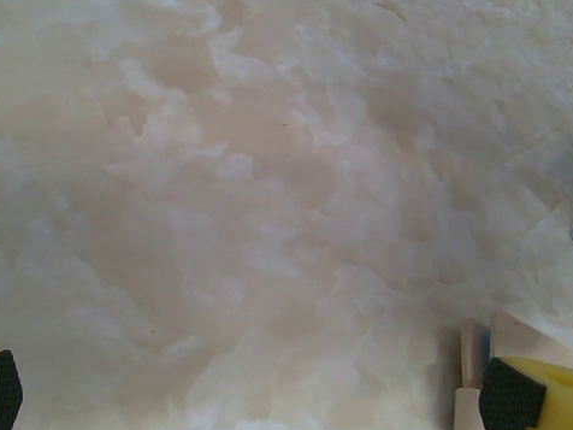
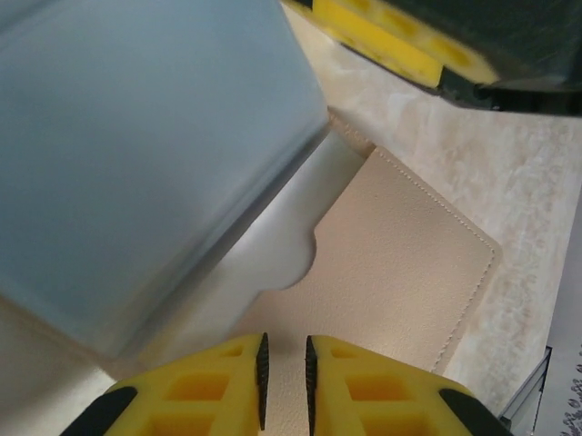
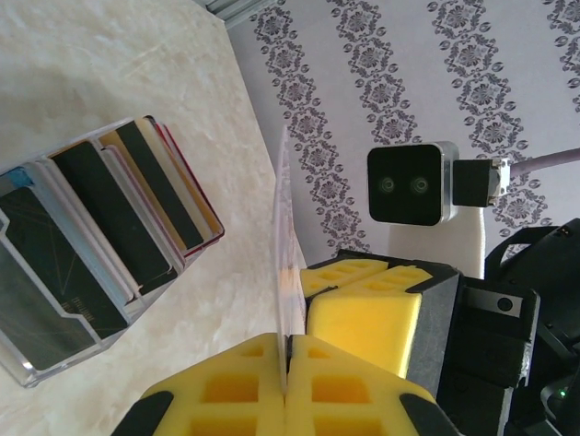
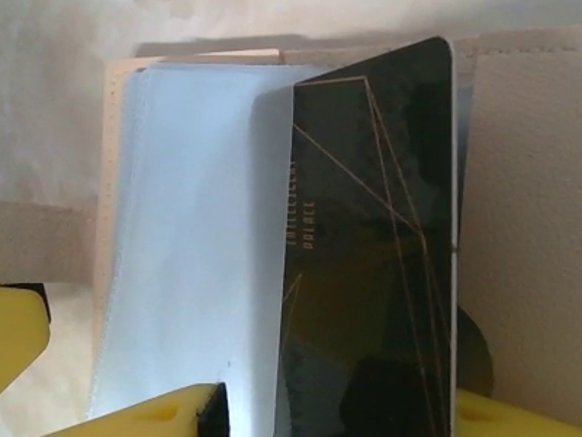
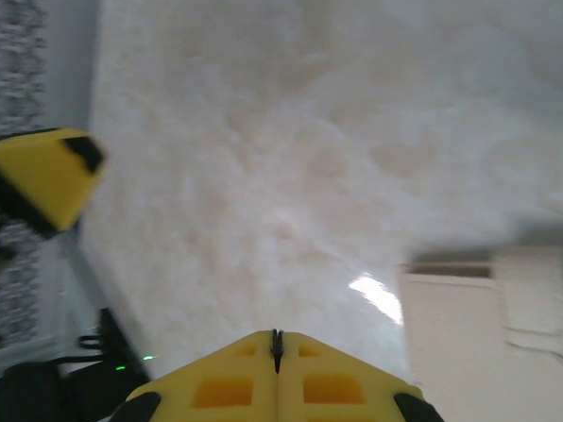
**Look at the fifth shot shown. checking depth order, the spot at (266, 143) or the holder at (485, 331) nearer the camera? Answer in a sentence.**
Between the spot at (266, 143) and the holder at (485, 331), the one closer to the camera is the holder at (485, 331).

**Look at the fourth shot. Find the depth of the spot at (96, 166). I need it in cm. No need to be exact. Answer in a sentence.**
Along the camera's viewing axis, the spot at (96, 166) is 17 cm out.

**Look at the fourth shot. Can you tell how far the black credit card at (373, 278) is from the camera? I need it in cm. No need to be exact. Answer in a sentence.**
The distance between the lens and the black credit card at (373, 278) is 9 cm.

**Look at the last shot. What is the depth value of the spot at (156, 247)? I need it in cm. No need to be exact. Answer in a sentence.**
The depth of the spot at (156, 247) is 38 cm.

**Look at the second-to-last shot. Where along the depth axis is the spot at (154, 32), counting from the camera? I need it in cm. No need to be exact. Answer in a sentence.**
From the lens, the spot at (154, 32) is about 15 cm away.

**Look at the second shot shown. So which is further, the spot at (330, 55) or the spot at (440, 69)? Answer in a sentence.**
From the camera's viewpoint, the farther of the spot at (330, 55) and the spot at (440, 69) is the spot at (330, 55).

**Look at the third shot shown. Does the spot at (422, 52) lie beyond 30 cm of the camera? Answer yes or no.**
Yes.

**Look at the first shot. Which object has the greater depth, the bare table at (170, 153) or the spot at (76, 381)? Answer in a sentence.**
Given the bare table at (170, 153) and the spot at (76, 381), the farther one from the lens is the bare table at (170, 153).

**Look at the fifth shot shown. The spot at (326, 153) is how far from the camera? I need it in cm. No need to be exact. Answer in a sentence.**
The camera sees the spot at (326, 153) at a depth of 21 cm.

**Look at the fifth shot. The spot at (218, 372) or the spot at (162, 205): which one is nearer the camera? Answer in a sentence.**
Looking at the spot at (218, 372) and the spot at (162, 205), what sits nearer the lens is the spot at (218, 372).

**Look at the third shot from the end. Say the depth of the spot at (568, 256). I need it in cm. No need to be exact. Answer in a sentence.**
From where the picture was taken, the spot at (568, 256) is about 20 cm away.

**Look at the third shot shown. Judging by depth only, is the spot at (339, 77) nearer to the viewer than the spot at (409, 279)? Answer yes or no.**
No.

